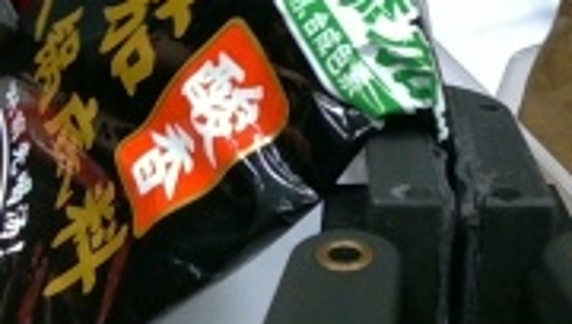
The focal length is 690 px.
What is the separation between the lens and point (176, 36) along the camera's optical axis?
0.428 feet

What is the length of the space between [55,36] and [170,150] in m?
0.04

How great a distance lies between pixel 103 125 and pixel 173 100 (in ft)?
0.06

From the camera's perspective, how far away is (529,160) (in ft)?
0.26

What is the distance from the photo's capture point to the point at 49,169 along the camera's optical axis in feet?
0.48

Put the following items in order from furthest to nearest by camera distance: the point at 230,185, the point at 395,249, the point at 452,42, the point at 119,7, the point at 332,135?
the point at 452,42, the point at 119,7, the point at 230,185, the point at 332,135, the point at 395,249

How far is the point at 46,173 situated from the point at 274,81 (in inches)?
2.71

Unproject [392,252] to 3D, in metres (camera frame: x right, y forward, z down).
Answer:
(0.011, 0.069, 0.009)

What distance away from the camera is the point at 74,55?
0.481 feet

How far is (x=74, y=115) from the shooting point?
0.477ft

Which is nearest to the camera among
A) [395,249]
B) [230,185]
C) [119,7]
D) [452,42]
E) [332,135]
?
[395,249]

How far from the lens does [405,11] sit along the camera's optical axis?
0.291 feet

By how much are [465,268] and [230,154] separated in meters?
0.05

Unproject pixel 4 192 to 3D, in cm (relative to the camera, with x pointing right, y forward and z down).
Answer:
(-5.8, 15.3, 0.6)

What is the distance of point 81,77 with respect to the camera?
0.476 feet

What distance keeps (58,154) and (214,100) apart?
1.66 inches

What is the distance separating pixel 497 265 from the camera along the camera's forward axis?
0.240 feet

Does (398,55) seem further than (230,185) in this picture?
No

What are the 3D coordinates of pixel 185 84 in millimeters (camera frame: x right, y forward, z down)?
(-18, 128, -14)

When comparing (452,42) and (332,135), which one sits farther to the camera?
(452,42)

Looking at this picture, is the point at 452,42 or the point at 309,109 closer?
the point at 309,109

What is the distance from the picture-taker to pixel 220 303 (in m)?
0.20
